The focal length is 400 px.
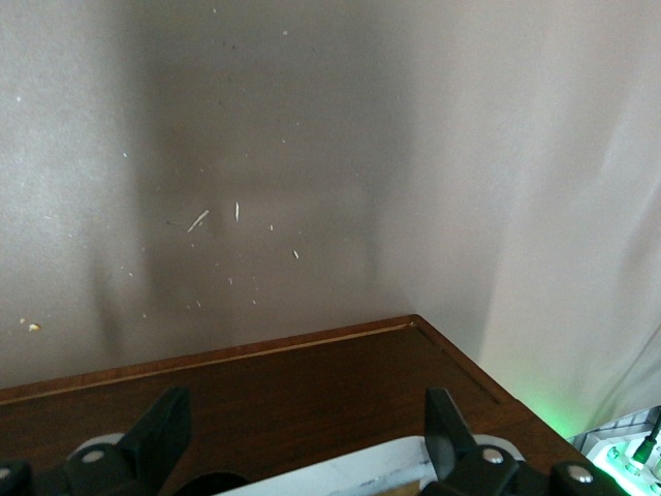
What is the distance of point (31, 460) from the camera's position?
18.1 cm

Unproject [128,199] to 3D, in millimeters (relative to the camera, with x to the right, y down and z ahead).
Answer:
(-110, -28, 214)

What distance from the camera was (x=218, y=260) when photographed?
0.801 ft

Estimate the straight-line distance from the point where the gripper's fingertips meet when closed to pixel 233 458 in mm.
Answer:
54

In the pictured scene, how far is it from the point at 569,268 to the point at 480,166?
0.523 ft

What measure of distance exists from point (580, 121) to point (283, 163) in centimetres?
24.4

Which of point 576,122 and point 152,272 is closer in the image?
point 152,272

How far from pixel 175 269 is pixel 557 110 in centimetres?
29.7

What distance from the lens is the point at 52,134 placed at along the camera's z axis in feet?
0.627

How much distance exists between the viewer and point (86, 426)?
0.660ft

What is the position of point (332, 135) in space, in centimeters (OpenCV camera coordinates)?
(-0.1, -7.1, 24.4)

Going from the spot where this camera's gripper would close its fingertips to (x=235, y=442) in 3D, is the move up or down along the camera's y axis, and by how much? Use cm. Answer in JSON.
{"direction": "down", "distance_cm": 3.1}

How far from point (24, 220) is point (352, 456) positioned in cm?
19.3

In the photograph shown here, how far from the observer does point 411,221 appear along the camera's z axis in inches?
11.35

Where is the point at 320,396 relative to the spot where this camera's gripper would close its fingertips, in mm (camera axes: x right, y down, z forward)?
(3, 20, 64)

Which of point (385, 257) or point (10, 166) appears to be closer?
point (10, 166)

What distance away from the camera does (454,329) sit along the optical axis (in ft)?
1.135

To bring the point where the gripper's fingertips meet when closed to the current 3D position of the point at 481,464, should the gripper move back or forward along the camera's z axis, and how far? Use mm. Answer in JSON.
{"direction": "back", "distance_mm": 63}

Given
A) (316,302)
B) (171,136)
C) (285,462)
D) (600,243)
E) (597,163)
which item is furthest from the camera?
(600,243)

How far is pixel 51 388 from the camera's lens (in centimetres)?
22.5

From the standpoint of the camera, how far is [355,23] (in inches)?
8.90

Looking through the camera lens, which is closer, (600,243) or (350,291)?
(350,291)

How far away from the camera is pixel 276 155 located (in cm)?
23.6

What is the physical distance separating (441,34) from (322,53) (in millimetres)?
80

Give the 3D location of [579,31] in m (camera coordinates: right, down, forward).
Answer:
(0.177, -0.159, 0.285)

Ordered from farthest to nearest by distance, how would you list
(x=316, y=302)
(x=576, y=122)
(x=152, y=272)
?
(x=576, y=122), (x=316, y=302), (x=152, y=272)
